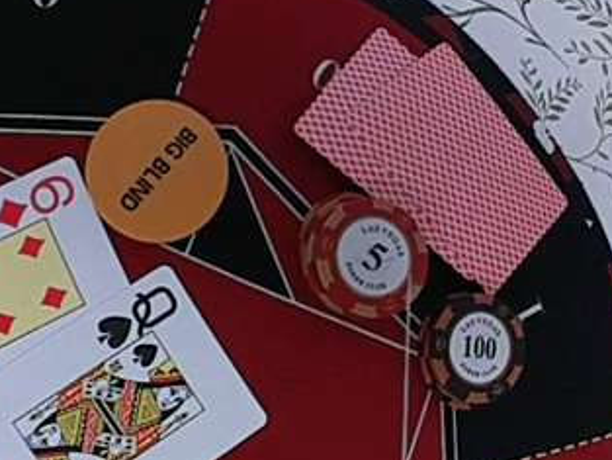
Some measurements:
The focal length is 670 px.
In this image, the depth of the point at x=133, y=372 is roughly 20.9 cm.
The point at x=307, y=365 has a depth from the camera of 22.6 cm.
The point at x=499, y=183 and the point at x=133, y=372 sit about 15.7 cm from each other.
